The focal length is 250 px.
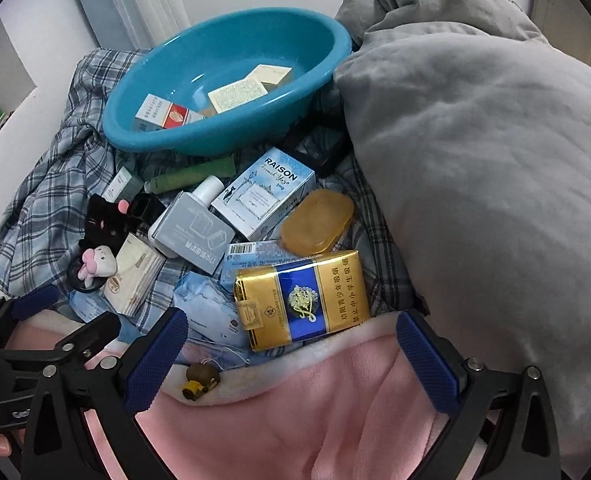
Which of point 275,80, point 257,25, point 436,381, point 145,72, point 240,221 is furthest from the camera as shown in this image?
point 257,25

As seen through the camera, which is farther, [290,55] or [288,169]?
[290,55]

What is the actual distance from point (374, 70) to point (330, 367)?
209 millimetres

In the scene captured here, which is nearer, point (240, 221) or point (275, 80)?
point (240, 221)

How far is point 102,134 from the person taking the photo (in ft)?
0.845

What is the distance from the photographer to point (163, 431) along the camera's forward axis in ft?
0.446

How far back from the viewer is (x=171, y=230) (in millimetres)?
182

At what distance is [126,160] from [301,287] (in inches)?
12.06

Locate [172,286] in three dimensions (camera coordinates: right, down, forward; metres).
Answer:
(-0.118, 0.045, 0.215)

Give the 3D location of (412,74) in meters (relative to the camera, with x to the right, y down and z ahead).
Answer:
(0.070, -0.097, 0.110)

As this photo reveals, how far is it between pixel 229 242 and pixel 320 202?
8.8 cm

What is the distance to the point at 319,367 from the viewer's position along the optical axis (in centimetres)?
15.8

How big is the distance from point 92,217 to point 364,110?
0.908ft

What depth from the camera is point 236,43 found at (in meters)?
0.332

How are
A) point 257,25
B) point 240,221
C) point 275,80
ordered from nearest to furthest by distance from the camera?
point 240,221
point 275,80
point 257,25

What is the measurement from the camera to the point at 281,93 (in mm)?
182

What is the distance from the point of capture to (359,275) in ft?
0.545

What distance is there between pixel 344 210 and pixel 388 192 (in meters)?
0.052

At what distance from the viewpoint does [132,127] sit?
8.10 inches

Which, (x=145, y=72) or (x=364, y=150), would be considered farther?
(x=145, y=72)

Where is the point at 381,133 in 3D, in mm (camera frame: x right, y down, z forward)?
(57, -70, 147)

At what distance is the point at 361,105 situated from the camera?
0.161m

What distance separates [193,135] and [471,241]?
0.664ft
